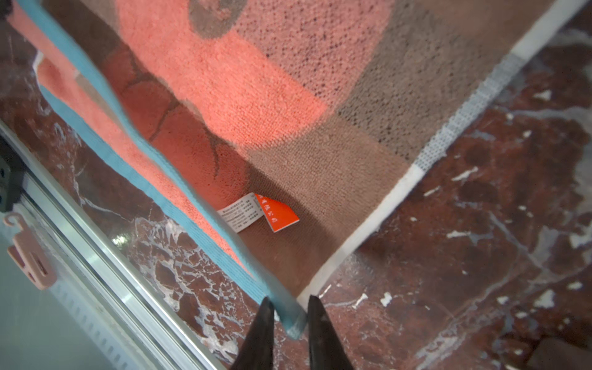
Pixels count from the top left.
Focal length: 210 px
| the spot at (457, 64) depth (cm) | 8 |
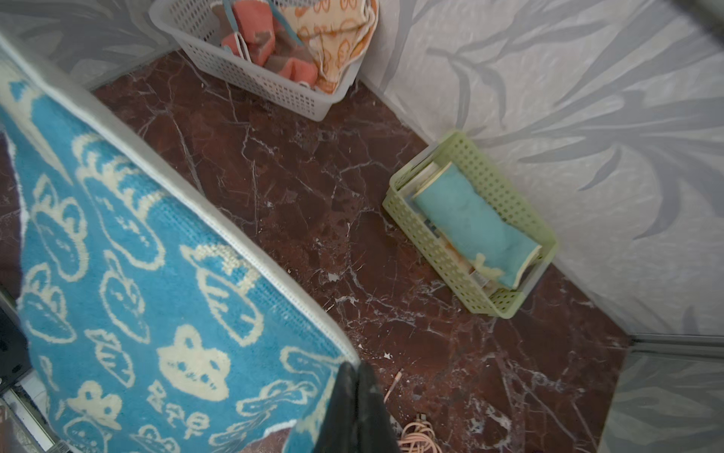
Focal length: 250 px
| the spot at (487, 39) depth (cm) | 43 |
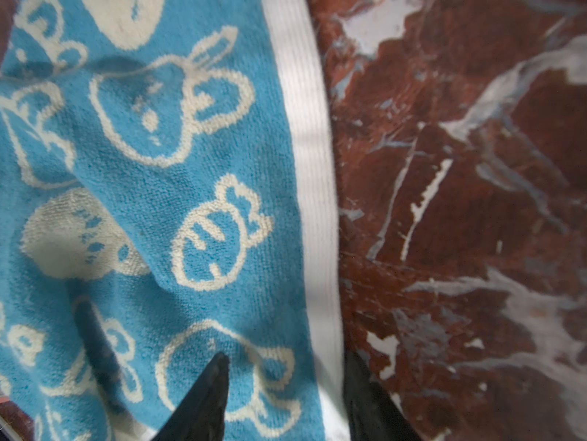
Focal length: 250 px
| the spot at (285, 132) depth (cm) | 9 |
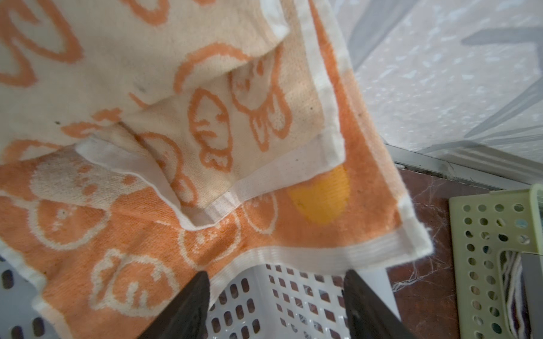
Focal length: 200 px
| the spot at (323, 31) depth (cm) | 8 |
